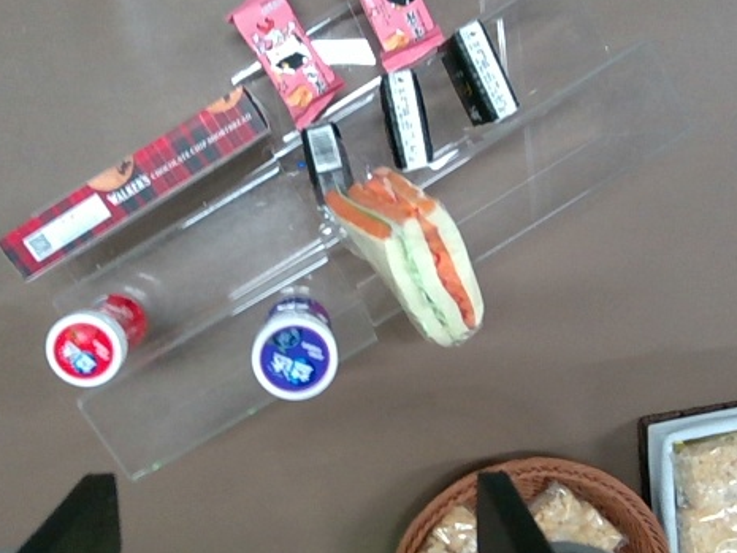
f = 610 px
**Question:** how far is the wicker basket seen at (639, 525) from the point at (108, 300) in real life
Use centimeters.
**Answer:** 56.3cm

**Question:** From where this photo was taken, how far away is the point at (338, 198) in centimeters?
**Answer:** 43.8cm

**Question:** Quick one: depth of the wicker basket seen at (639, 525) in centimeters?
**Answer:** 63.6cm

**Question:** Which has the larger depth value, the point at (173, 121) or the point at (235, 99)?
**Answer:** the point at (173, 121)

**Question:** Depth to the point at (610, 67), please. Use centimeters.
**Answer:** 60.5cm

**Question:** Estimate the extra distance from the camera to the point at (542, 233) compared with the point at (108, 300). Use centimeters.
**Answer:** 13.4cm

**Question:** Find the distance between the point at (173, 121) and the point at (542, 233). Use centimeters.
**Answer:** 38.3cm

**Question:** Checking: how far is the point at (338, 198) from the point at (610, 67) in centimeters?
**Answer:** 34.3cm

